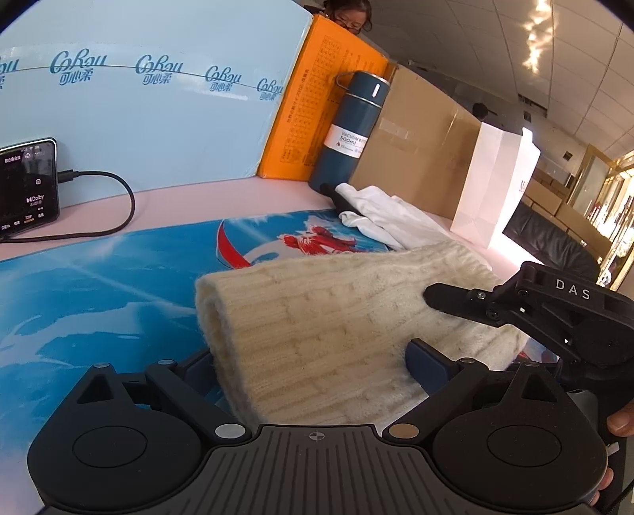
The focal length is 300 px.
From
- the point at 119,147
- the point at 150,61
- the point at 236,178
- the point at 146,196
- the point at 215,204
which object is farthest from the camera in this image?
the point at 236,178

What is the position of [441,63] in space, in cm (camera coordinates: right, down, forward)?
(213.8, -364.0, 387.1)

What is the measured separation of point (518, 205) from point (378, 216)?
68.40 inches

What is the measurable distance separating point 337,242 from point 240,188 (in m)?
0.16

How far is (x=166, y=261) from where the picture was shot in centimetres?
20.5

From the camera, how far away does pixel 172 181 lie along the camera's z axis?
12.21 inches

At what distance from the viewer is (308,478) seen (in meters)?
0.05

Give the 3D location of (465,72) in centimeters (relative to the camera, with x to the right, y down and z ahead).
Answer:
(247.9, -338.0, 368.3)

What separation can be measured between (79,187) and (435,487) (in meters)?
0.32

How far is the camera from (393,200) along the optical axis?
49.0 cm

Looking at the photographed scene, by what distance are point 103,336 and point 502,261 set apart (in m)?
0.70

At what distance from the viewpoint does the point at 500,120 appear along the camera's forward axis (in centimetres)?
435.3

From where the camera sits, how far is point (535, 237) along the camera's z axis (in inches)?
59.28

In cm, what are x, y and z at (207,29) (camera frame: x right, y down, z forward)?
(-11.7, -25.5, 21.4)

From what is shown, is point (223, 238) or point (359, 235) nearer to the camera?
point (223, 238)

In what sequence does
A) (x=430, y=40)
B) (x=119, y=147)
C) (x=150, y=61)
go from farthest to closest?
1. (x=430, y=40)
2. (x=119, y=147)
3. (x=150, y=61)

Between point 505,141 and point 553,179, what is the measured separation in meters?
4.73

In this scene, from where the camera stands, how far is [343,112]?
1.387 ft

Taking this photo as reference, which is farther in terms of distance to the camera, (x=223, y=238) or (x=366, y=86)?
(x=366, y=86)

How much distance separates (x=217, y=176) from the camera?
1.230 ft

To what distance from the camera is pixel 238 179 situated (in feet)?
1.36

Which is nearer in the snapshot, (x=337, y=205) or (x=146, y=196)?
(x=146, y=196)

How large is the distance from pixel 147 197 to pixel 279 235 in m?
0.15
